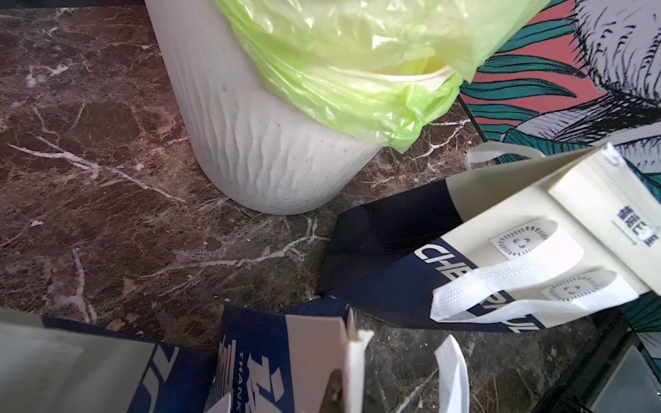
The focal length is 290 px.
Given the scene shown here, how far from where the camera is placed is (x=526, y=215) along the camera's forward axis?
15.8 cm

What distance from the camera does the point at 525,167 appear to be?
0.527 feet

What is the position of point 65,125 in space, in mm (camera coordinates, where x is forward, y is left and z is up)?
(339, 289, 83)

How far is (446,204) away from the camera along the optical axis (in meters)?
0.215

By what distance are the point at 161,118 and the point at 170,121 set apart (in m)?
0.010

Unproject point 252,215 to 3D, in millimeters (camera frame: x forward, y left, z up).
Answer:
(363, 95, -11)

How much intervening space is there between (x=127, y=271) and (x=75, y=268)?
43 mm

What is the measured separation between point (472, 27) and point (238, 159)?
0.202m

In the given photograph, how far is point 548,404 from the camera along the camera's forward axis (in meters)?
0.387

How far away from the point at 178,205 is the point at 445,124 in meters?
0.456

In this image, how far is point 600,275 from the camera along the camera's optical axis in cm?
16.5

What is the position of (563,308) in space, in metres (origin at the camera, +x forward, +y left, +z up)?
(0.185, -0.157, -0.065)

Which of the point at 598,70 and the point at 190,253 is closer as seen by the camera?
the point at 190,253

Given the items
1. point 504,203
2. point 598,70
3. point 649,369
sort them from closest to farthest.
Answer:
point 504,203, point 598,70, point 649,369

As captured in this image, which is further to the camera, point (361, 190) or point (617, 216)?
point (361, 190)

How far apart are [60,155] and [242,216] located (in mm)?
192

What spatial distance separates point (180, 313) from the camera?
11.94 inches

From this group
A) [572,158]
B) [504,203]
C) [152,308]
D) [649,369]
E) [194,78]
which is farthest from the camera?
[649,369]

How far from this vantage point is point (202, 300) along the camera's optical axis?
0.314 m

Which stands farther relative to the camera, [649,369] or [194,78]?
[649,369]

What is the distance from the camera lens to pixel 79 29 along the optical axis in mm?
386

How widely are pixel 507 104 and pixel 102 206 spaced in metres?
0.672

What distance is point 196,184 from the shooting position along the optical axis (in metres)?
0.358
